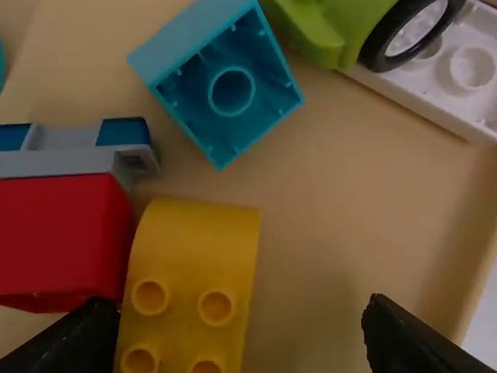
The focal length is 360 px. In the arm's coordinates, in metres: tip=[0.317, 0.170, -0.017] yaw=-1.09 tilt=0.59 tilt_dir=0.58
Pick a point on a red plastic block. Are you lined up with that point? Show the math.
Red plastic block: pixel (52, 235)
Where the gripper would land: (239, 313)
Gap right in the picture ≈ -0.044 m
Gap up in the picture ≈ 0.021 m
Picture right, in the arm's axes = (cos(yaw), sin(yaw)) = (cos(-1.09), sin(-1.09)) = (0.462, -0.887)
Picture up, in the arm's axes = (-sin(yaw), cos(yaw)) = (0.887, 0.462)
Move = gap right × picture right + gap up × picture up = -0.044 × (0.462, -0.887) + 0.021 × (0.887, 0.462) = (-0.002, 0.049) m
Target = tip + move = (0.317, 0.170) + (-0.002, 0.049) = (0.315, 0.219) m
Length of the move = √((-0.002)² + 0.049²) = 0.049 m
Lined up (within 0.02 m)? 0.049 ≥ 0.02, so no
